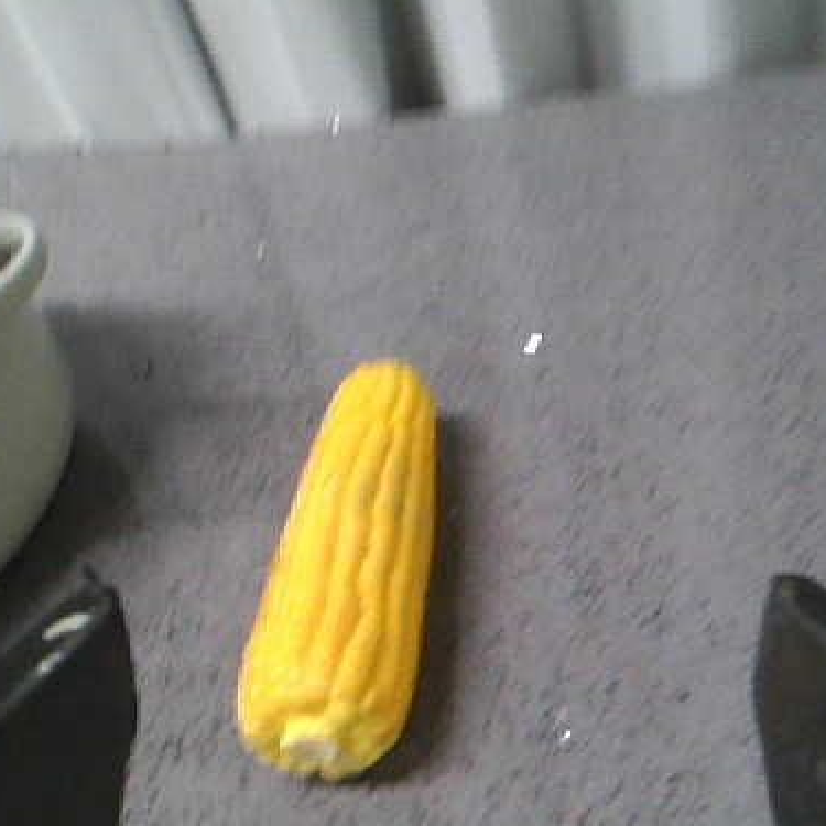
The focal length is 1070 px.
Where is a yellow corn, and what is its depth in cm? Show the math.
Pixel: (333, 644)
Opposite edges: (276, 557), (426, 582)
Size in pixels = sqrt((426 - 276)**2 + (582 - 557)**2) = 152 px
Real size ~ 4.6 cm
Depth = focal length * real size / size in pixels = 1070 * 4.6 / 152 = 32.4 cm
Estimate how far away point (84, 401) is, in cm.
49.3
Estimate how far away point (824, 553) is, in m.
0.347
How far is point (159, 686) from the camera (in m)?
0.355
